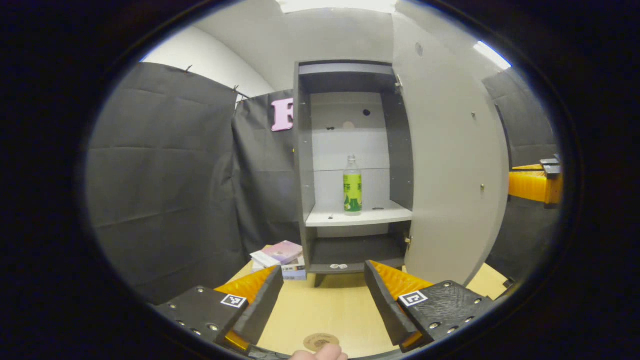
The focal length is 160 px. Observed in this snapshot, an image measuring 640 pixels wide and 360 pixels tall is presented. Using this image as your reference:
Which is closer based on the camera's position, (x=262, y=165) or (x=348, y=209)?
(x=348, y=209)

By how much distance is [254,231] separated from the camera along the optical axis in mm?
1085

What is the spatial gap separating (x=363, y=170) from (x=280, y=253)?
23.88 inches

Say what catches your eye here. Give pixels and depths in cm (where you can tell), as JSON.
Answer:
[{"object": "round coaster", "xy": [320, 342]}, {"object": "wooden table", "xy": [324, 309]}, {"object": "cabinet door", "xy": [450, 165], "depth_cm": 27.5}, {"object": "bottle", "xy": [353, 185], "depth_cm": 51.5}]

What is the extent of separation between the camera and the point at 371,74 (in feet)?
1.512

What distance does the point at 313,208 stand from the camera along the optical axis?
2.153 feet

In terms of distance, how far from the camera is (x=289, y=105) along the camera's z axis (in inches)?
43.50

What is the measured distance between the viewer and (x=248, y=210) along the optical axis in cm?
108.3

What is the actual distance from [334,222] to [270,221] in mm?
743

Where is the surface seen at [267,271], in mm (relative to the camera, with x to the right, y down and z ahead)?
(-50, 96, 125)

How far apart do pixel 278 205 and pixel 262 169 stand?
0.311 meters

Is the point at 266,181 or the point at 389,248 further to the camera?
the point at 266,181

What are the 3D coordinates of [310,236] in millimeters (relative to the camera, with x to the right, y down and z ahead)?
(-32, 224, 558)

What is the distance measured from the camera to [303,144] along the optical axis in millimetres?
521

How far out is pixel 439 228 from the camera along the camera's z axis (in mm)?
310

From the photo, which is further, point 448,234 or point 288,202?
point 288,202

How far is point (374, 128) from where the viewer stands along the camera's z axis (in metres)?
0.713

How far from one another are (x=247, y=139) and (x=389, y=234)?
1.193m
